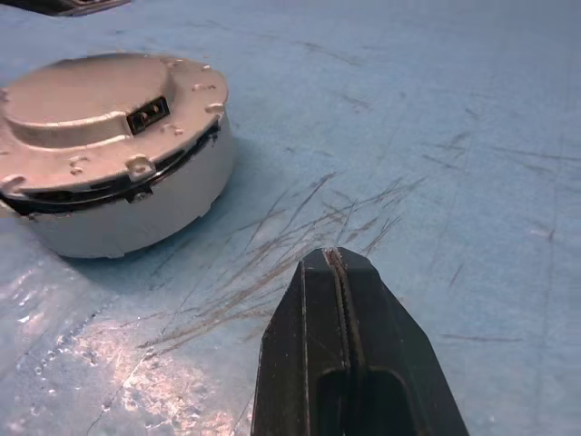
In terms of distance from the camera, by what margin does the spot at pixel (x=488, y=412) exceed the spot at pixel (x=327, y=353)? about 4.2 cm
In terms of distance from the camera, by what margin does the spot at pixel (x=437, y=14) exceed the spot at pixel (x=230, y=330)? about 14.8 cm
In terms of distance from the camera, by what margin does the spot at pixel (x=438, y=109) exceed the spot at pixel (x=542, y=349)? about 8.4 cm
